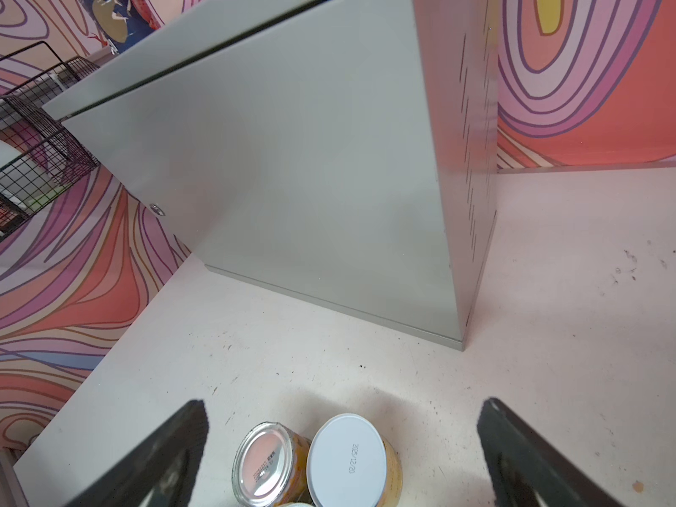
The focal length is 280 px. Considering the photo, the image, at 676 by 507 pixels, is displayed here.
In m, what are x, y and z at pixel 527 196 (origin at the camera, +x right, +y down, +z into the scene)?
(0.293, -0.083, 0.435)

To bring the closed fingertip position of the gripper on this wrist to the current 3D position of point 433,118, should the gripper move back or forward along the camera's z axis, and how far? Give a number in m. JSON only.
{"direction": "forward", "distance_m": 0.060}

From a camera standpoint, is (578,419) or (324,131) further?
(578,419)

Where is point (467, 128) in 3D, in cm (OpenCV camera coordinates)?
(10.1, -9.1, 22.0)

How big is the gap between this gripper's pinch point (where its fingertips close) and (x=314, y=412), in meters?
0.29

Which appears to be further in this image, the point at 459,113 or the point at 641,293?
the point at 641,293

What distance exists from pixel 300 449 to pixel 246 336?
9.23 inches

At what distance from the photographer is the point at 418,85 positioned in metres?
0.14

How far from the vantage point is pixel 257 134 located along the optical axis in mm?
224

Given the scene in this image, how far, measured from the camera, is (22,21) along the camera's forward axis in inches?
19.64

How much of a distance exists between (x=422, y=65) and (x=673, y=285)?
36.8 centimetres

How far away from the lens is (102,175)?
0.61 meters

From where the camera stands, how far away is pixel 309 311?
45.5cm

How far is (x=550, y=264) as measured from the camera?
14.02 inches

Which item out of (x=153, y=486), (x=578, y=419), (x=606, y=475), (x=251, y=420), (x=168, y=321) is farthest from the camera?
(x=168, y=321)

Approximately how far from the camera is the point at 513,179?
1.529 feet

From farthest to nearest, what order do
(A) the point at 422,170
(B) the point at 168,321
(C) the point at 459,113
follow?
(B) the point at 168,321 → (C) the point at 459,113 → (A) the point at 422,170

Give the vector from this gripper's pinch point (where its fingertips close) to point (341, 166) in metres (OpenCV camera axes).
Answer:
(0.002, -0.109, 0.112)

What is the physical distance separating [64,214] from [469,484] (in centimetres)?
77.9

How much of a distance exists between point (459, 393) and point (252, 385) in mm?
278

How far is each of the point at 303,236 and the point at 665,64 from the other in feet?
1.58

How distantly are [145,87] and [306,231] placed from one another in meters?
0.18

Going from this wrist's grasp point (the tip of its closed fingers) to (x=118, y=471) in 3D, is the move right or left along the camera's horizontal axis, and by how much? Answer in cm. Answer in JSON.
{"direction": "left", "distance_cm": 4.9}

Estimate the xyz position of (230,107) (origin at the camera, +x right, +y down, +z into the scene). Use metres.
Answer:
(-0.082, -0.104, 0.217)

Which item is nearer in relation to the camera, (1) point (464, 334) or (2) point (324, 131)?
(2) point (324, 131)

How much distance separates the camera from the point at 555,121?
1.414 ft

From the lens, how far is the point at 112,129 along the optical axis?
346 mm
